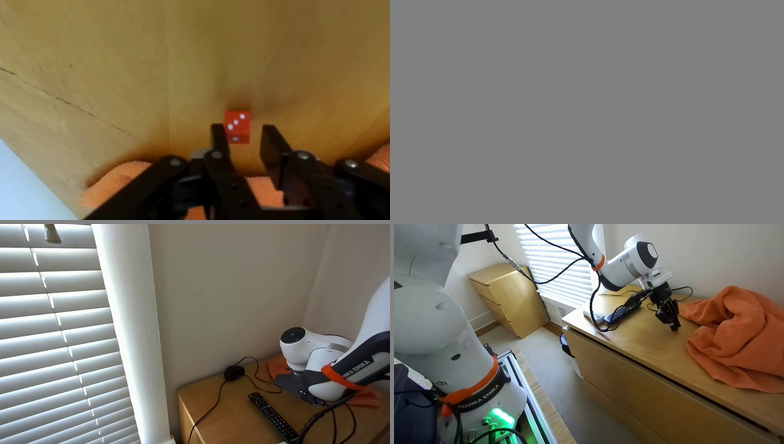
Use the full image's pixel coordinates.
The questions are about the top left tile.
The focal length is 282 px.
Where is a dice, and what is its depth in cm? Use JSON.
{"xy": [237, 123], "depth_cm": 16.8}
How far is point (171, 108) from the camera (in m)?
0.18
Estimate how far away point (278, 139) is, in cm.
14.8
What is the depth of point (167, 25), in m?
0.13
